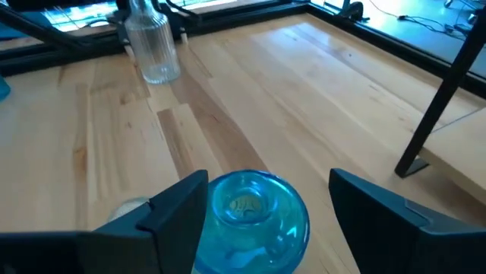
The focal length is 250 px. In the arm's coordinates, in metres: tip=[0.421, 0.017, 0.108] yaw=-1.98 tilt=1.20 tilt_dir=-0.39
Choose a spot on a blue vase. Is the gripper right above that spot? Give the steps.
Blue vase: pixel (254, 240)
Spot straight below the gripper: (271, 216)
Offset right in the picture ≈ -0.010 m
Offset up in the picture ≈ -0.011 m
Picture right, in the arm's axes = (cos(yaw), sin(yaw)) = (cos(-1.98), sin(-1.98)) = (-0.398, -0.917)
Picture up, in the arm's axes = (-sin(yaw), cos(yaw)) = (0.917, -0.398)
Move = offset right × picture right + offset up × picture up = -0.010 × (-0.398, -0.917) + (-0.011) × (0.917, -0.398) = (-0.006, 0.014) m
New position = tip + move = (0.421, 0.017) + (-0.006, 0.014) = (0.415, 0.031) m
Length of the move = √((-0.006)² + 0.014²) = 0.015 m
Lined up (within 0.02 m)? 0.015 < 0.02, so yes
